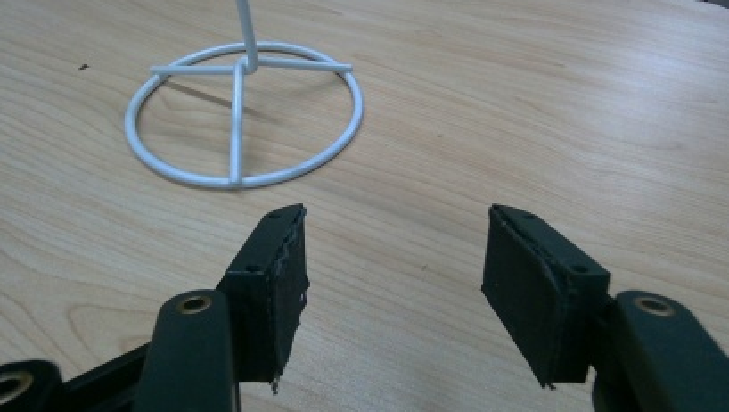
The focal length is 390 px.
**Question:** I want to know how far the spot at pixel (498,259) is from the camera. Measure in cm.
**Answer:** Its depth is about 9.6 centimeters.

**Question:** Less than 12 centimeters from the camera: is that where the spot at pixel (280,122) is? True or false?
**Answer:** False

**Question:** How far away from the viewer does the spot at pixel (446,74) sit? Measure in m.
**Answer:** 0.265 meters.

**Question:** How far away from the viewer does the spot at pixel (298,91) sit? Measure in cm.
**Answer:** Around 24.4 centimeters.

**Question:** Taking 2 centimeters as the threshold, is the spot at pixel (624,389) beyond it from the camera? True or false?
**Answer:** True

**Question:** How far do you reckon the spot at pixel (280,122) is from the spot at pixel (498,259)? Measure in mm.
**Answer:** About 165 millimeters, straight-line.

